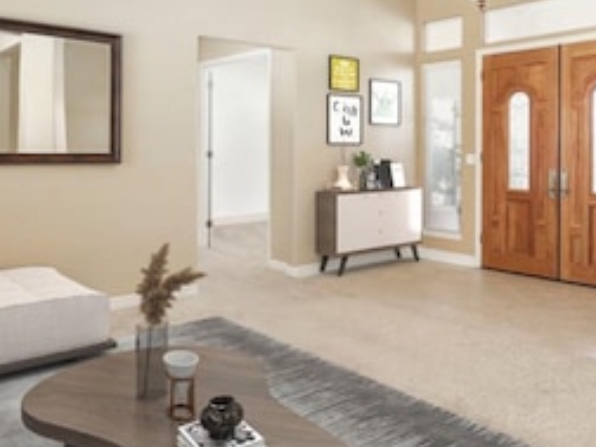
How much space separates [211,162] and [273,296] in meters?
4.29

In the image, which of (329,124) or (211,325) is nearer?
(211,325)

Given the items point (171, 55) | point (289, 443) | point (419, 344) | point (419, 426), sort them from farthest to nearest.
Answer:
point (171, 55), point (419, 344), point (419, 426), point (289, 443)

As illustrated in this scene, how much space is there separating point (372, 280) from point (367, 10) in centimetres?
281

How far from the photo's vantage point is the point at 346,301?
5121mm

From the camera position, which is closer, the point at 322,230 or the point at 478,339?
the point at 478,339

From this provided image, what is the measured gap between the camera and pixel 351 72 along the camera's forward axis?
20.5ft

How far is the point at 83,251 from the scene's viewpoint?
4717 millimetres

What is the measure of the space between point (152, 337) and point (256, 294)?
9.80 feet

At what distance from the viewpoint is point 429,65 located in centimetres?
679

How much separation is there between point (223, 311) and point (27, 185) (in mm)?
1675

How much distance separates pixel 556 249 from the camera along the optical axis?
5799mm

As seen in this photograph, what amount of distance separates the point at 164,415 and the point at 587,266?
15.0ft

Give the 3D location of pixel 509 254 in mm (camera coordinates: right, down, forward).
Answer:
(2138, 280, 6211)

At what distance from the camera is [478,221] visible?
647cm

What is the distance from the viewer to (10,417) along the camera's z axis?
9.82 feet

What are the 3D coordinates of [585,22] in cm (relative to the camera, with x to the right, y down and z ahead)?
(261, -183, 536)

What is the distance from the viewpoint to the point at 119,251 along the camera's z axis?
4890 millimetres

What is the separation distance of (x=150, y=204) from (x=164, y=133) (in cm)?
58

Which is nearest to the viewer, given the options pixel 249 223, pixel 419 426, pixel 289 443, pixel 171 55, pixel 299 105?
pixel 289 443

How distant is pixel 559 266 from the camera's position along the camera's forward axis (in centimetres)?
580

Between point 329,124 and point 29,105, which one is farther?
point 329,124

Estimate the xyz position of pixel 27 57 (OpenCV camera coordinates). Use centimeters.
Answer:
(-187, -117, 431)
